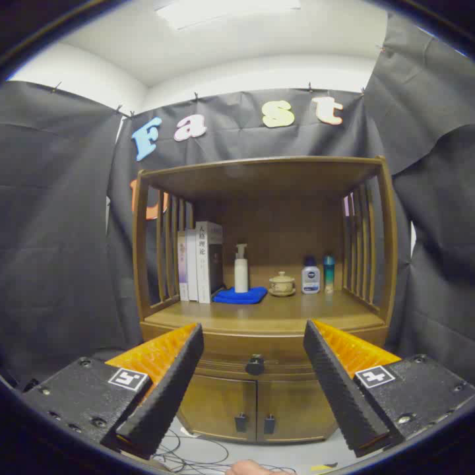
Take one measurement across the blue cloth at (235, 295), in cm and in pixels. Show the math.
Actual size ≈ 14.9 cm
Edges: (214, 295), (264, 295)
Size in the image = 264 - 214 = 50 px
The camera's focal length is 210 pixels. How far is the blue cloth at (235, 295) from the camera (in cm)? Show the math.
Distance = focal length × actual size / size in the image = 210 × 14.9 / 50 = 62.6 cm
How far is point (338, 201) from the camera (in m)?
0.68
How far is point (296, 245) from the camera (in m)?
0.70
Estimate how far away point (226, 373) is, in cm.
35.9
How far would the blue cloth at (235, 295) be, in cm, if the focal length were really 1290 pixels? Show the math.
Distance = focal length × actual size / size in the image = 1290 × 14.9 / 50 = 384.4 cm
